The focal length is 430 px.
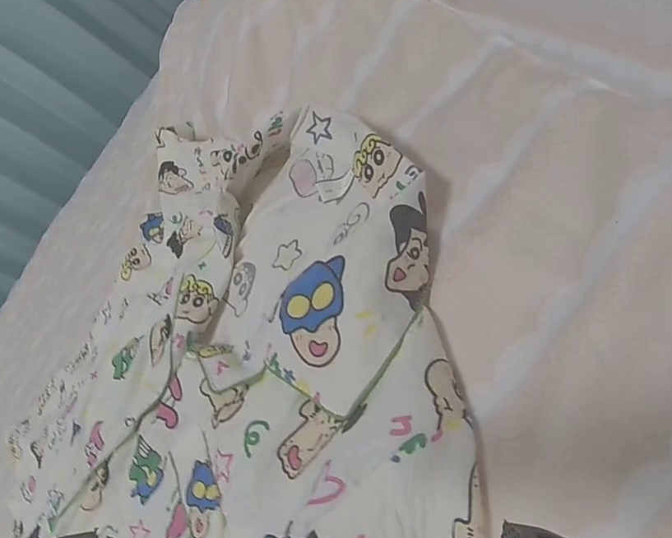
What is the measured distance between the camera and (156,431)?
288mm

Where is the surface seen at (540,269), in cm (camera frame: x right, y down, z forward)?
(9.0, -0.1, 18.0)

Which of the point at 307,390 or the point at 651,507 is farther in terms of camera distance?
the point at 307,390

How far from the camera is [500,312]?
18.5cm

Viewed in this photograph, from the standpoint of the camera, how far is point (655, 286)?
0.471ft

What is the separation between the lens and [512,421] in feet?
0.521

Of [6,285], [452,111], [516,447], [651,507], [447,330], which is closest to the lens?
[651,507]

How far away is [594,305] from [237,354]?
0.675 ft

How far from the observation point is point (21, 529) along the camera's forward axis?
0.371 meters

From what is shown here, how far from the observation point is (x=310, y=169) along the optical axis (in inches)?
12.15

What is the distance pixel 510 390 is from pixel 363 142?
173 mm

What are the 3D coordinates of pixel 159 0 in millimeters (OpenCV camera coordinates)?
(-615, -1009, 1368)

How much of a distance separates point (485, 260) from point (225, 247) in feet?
0.663

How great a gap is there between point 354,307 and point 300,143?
155mm

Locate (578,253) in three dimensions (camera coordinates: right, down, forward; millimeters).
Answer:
(103, -8, 171)

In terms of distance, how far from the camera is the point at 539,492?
0.459ft

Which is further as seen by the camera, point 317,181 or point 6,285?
point 6,285

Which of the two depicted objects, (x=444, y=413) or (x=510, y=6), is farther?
(x=510, y=6)

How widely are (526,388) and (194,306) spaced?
247 mm

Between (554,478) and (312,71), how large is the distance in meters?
0.343

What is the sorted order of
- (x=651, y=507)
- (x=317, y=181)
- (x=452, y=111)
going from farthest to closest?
(x=317, y=181) > (x=452, y=111) > (x=651, y=507)

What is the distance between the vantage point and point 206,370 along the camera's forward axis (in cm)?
27.7

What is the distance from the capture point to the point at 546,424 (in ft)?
0.492
